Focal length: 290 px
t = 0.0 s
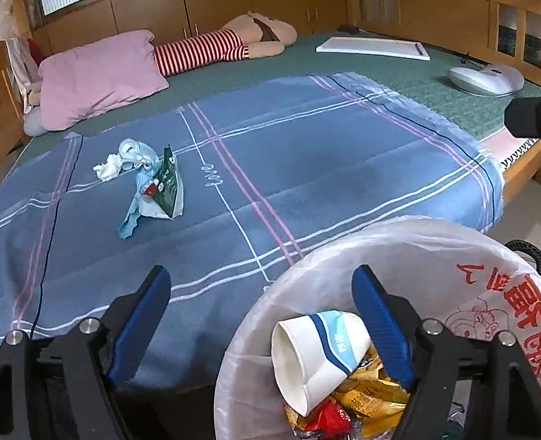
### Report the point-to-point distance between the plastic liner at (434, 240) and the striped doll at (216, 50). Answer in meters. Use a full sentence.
The estimated distance from the striped doll at (216, 50) to the plastic liner at (434, 240) is 1.168 m.

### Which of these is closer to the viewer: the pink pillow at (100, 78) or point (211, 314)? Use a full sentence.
Of the pink pillow at (100, 78) and point (211, 314), the shallower in depth is point (211, 314).

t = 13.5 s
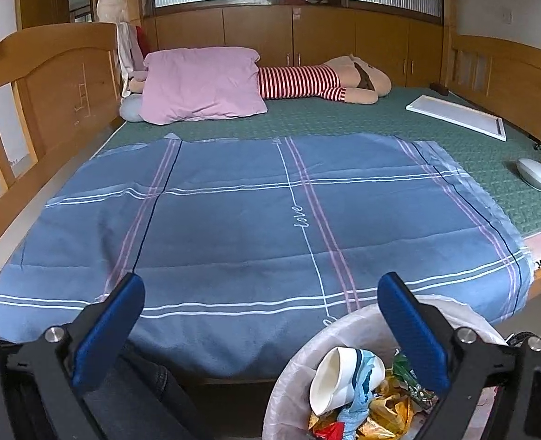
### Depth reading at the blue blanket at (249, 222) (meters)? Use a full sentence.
The distance between the lens and the blue blanket at (249, 222) is 0.512 m.

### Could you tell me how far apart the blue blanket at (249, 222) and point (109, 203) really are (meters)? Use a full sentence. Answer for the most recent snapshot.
The estimated distance from point (109, 203) to the blue blanket at (249, 222) is 0.316 m.

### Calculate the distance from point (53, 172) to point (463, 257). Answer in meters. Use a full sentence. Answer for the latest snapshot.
The vector from point (53, 172) to point (463, 257) has a length of 0.991 m.

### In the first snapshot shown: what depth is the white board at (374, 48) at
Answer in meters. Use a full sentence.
From where the picture was taken, the white board at (374, 48) is about 1.048 m away.

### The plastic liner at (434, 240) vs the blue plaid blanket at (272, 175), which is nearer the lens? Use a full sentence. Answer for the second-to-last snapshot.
Checking the plastic liner at (434, 240) against the blue plaid blanket at (272, 175), the one with less depth is the plastic liner.

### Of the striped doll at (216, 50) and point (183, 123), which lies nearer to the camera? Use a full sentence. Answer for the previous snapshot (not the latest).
Of the striped doll at (216, 50) and point (183, 123), the lower depth value goes to point (183, 123).

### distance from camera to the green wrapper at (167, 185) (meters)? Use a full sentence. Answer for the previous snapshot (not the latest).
Measured from the camera, the green wrapper at (167, 185) is 0.380 m away.

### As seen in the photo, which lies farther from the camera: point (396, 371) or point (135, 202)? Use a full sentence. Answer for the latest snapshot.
Depth comparison of point (396, 371) and point (135, 202): the farther is point (135, 202).

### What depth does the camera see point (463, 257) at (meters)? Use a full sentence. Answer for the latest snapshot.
Along the camera's viewing axis, point (463, 257) is 0.417 m out.

